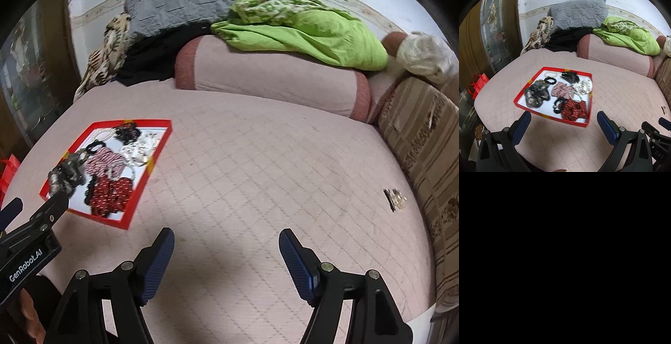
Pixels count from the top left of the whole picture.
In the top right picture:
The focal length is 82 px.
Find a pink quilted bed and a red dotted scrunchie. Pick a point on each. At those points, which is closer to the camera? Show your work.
Pink quilted bed: at (618, 95), depth ≈ 32.2 cm
Red dotted scrunchie: at (574, 111), depth ≈ 22.1 cm
Comparison: 22.1 < 32.2
Answer: red dotted scrunchie
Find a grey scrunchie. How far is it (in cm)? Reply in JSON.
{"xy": [535, 95], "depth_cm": 25.8}
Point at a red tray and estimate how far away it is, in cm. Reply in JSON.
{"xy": [588, 97], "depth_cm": 30.7}
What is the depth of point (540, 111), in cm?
25.8
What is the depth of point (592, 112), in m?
0.26
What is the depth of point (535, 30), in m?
0.67
